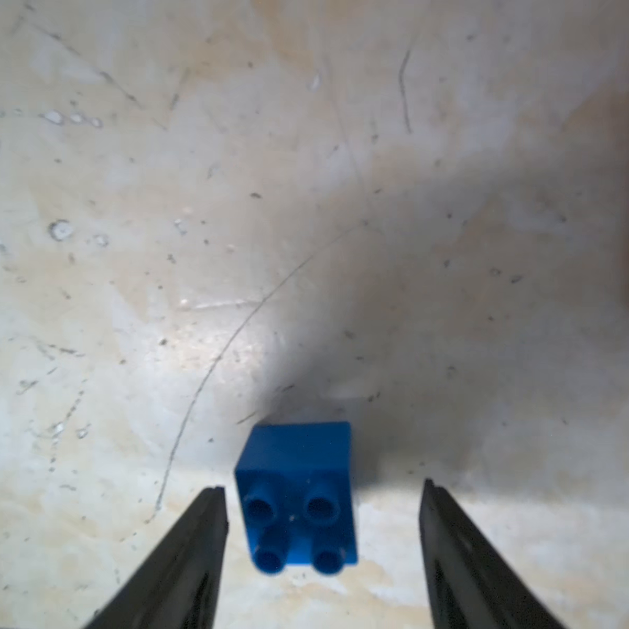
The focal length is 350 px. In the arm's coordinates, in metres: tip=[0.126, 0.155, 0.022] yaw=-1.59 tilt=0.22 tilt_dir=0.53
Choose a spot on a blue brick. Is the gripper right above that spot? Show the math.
Blue brick: at (297, 498)
Going straight down, the gripper lands at: (312, 508)
Gap right in the image ≈ -0.003 m
Gap up in the image ≈ 0.009 m
Image right, in the arm's axes = (cos(yaw), sin(yaw)) = (cos(-1.59), sin(-1.59)) = (-0.019, -1.000)
Image up, in the arm's axes = (-sin(yaw), cos(yaw)) = (1.000, -0.019)
Move = gap right · image right + gap up · image up = -0.003 · (-0.019, -1.000) + 0.009 · (1.000, -0.019) = (0.009, 0.003) m
New position = tip + move = (0.126, 0.155) + (0.009, 0.003) = (0.135, 0.158) m
Distance to move = √(0.009² + 0.003²) = 0.009 m
Lined up (within 0.02 m)? 0.009 < 0.02, so yes
